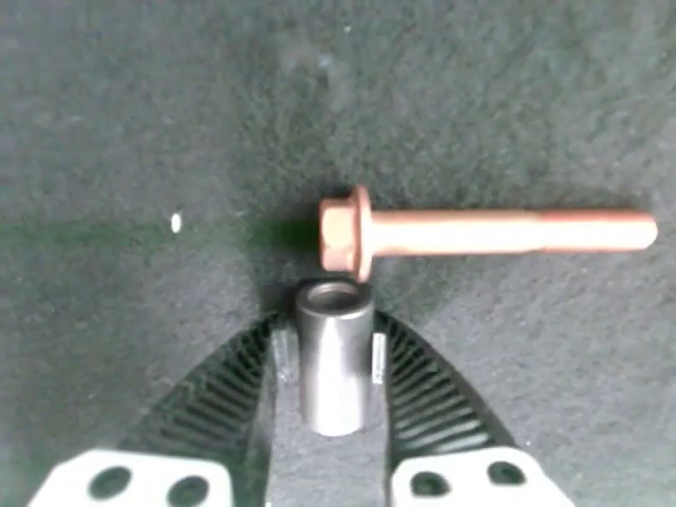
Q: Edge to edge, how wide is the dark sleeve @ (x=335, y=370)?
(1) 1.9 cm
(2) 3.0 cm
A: (1) 1.9 cm
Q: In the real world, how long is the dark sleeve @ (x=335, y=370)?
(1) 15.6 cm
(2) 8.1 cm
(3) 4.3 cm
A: (3) 4.3 cm
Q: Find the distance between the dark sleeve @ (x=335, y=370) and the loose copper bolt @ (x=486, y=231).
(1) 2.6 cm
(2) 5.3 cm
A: (2) 5.3 cm
